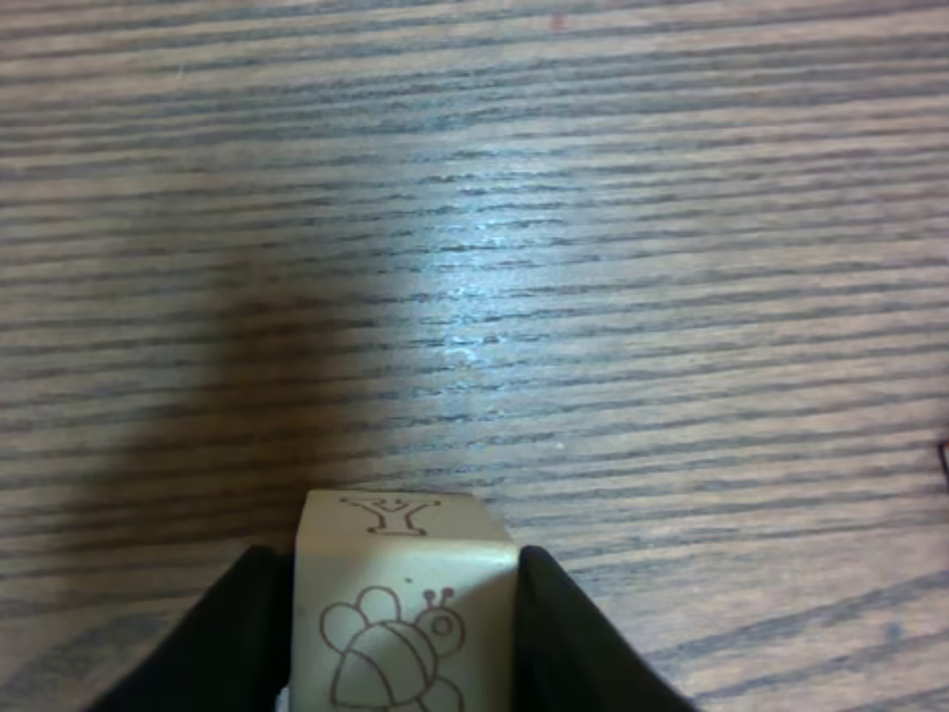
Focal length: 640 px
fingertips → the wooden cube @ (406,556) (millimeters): 13
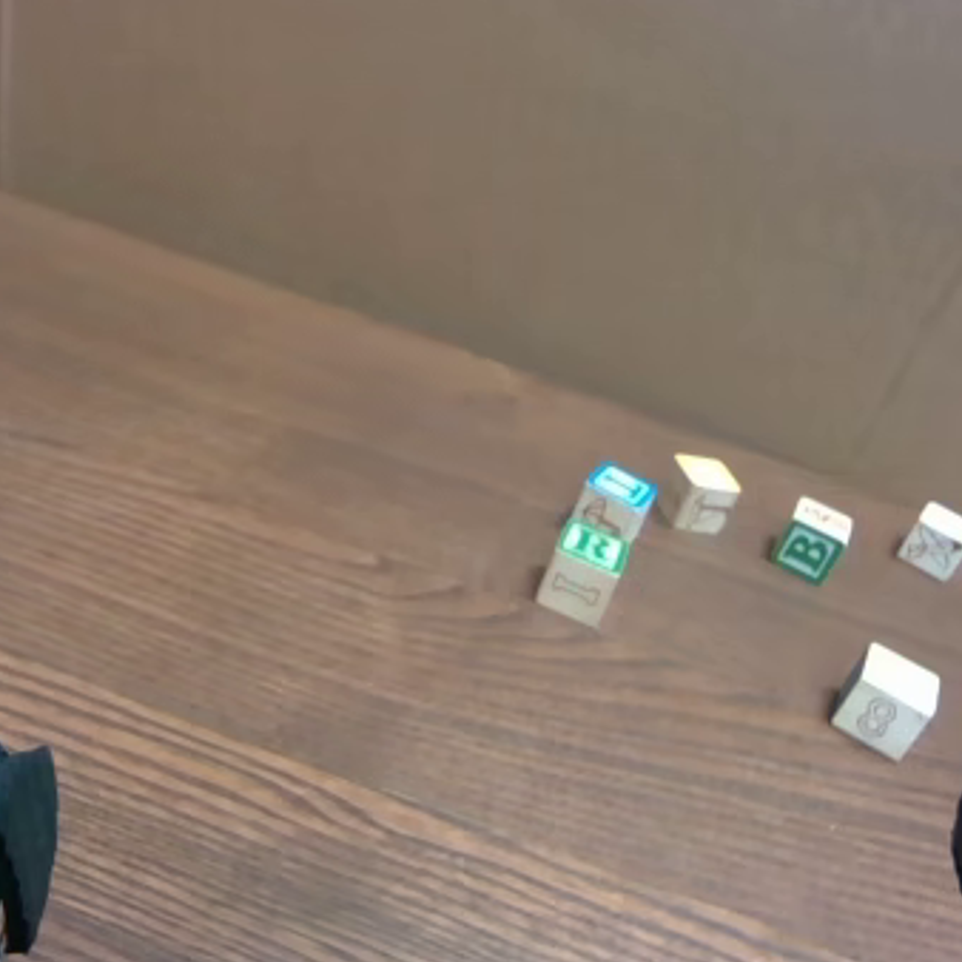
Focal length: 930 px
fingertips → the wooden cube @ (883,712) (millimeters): 341
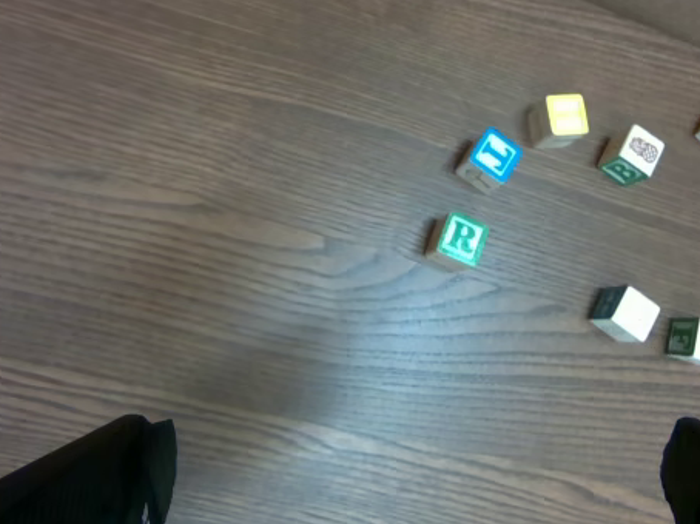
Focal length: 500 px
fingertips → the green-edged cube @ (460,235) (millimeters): 249
